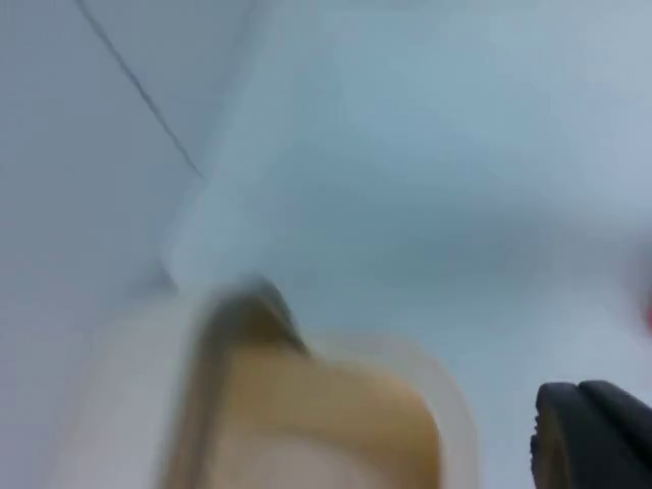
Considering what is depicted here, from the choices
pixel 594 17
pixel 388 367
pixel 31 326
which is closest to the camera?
pixel 388 367

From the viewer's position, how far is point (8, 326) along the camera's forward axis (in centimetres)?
51.1

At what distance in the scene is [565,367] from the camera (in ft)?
1.599

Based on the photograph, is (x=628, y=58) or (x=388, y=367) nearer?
(x=388, y=367)

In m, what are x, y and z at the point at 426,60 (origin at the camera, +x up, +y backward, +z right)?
(0.214, -0.688, 0.106)

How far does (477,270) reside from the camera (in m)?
0.548

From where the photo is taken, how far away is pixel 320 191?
63.0 cm

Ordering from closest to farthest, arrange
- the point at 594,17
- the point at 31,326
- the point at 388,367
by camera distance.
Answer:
the point at 388,367
the point at 31,326
the point at 594,17

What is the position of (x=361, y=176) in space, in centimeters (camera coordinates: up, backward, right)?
(7.9, -62.5, 3.1)

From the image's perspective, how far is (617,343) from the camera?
0.488 meters

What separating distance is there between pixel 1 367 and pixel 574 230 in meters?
0.490

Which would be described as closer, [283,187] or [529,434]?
[529,434]

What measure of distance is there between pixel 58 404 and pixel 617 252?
507mm

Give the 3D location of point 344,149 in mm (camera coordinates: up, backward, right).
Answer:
(111, -649, 15)

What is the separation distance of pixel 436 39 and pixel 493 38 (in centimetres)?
6.2

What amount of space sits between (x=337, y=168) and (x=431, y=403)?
0.319 metres

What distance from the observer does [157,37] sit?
65.7cm

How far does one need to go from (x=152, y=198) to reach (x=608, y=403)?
0.619 m

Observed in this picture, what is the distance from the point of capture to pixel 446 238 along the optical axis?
570 millimetres

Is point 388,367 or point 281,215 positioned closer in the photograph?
point 388,367

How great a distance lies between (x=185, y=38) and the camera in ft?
2.313

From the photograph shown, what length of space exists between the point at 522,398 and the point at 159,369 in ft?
1.035

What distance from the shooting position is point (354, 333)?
542mm
